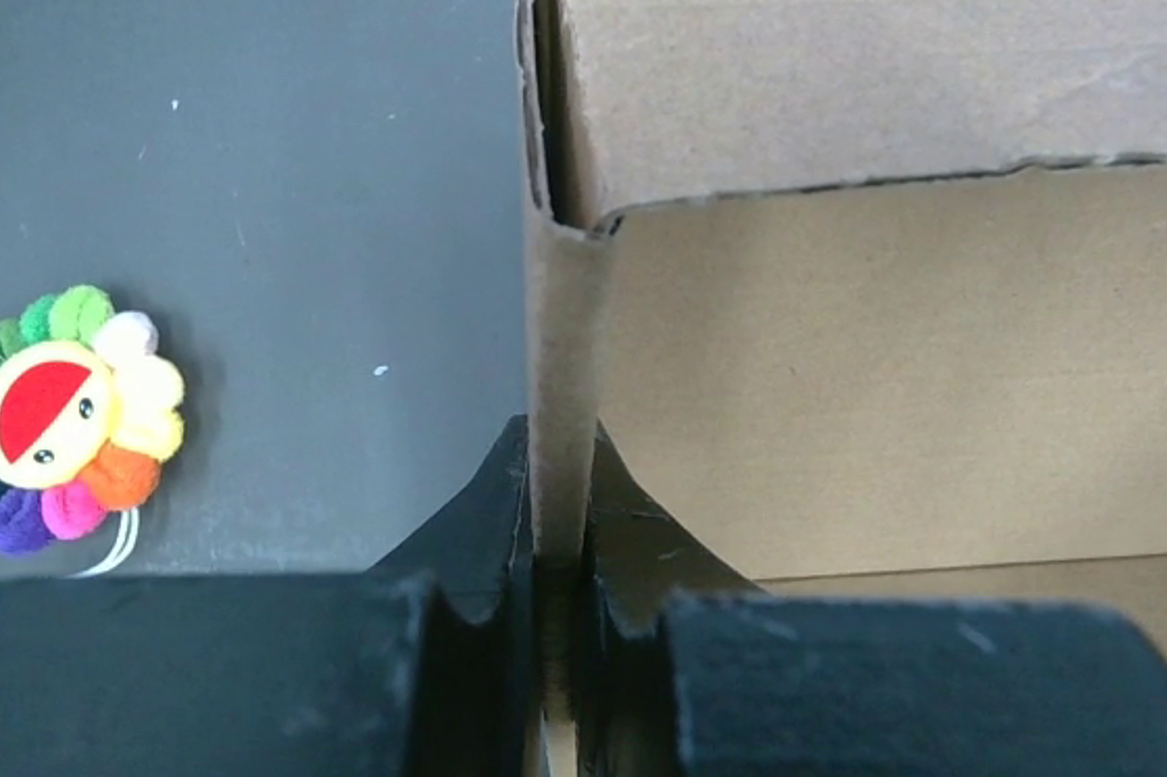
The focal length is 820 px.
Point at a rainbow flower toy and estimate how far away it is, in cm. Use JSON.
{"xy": [63, 428], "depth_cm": 21.0}
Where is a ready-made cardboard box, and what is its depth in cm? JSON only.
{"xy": [867, 130], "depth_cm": 6.5}
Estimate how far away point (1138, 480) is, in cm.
19.3
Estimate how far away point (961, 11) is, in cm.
7.4
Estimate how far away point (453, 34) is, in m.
0.255
